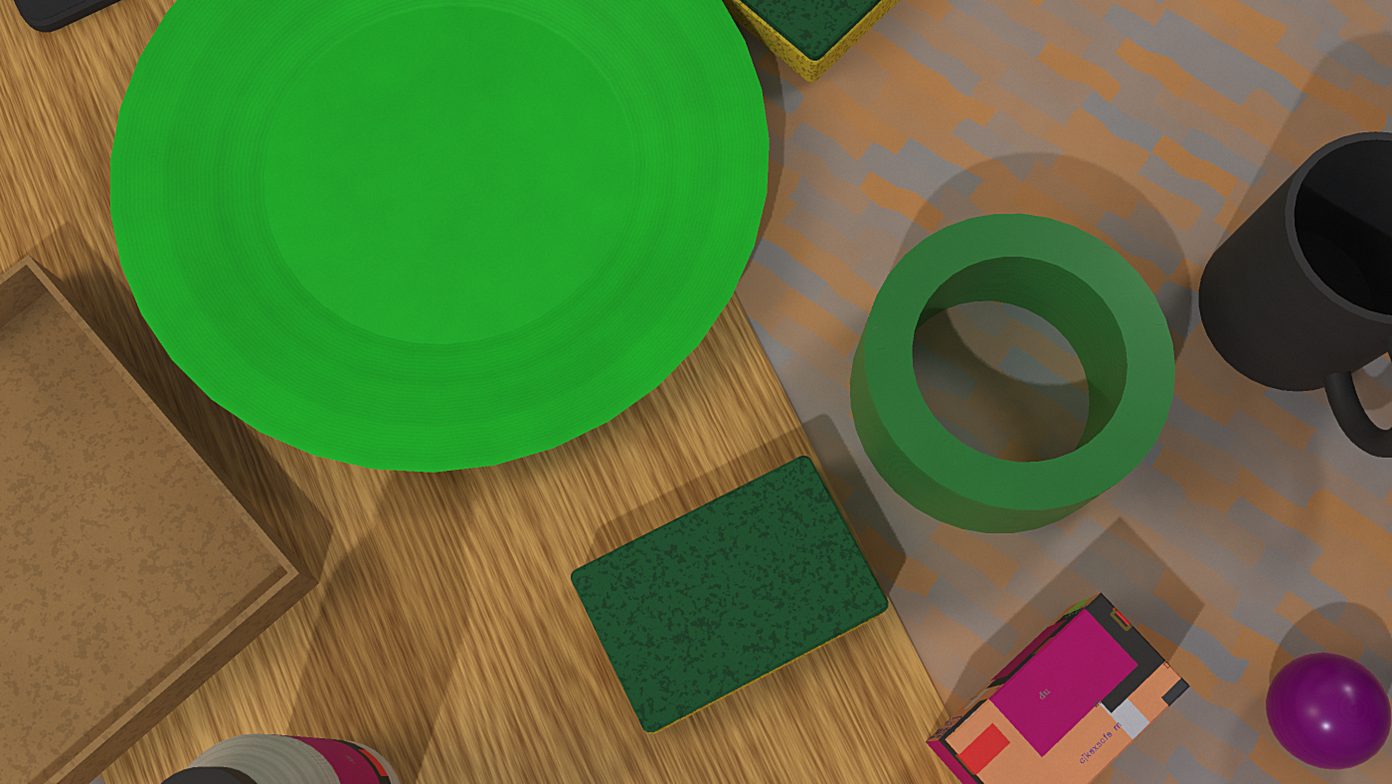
The camera is separated from the ball at [1328, 710] by 45.3 cm.
The estimated depth of pixel [1198, 192] from the camera is 54.5 cm.
Pixel [791, 378] lies at a distance from the sponge at [728, 594] of about 9.5 cm.
Between pixel [560, 84] and the box at [1062, 703], the lens is nearest to the box at [1062, 703].
